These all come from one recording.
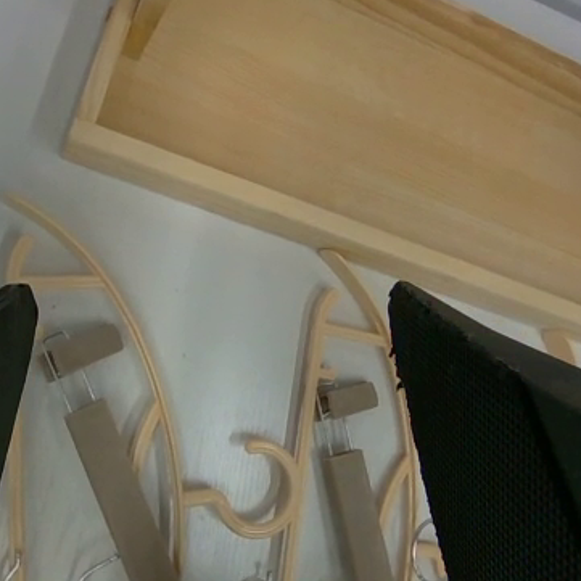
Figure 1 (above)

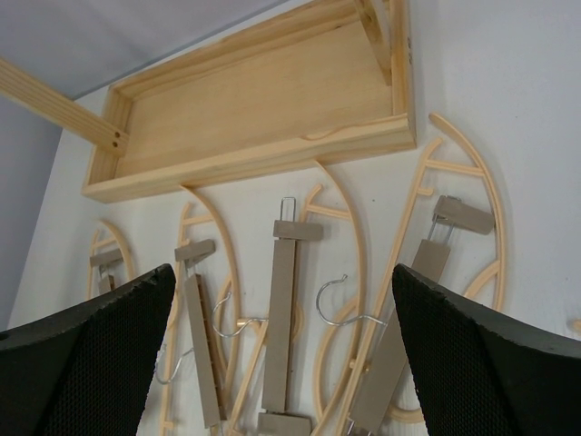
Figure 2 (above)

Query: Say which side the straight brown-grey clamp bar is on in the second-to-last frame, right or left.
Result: left
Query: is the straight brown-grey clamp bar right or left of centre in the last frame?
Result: right
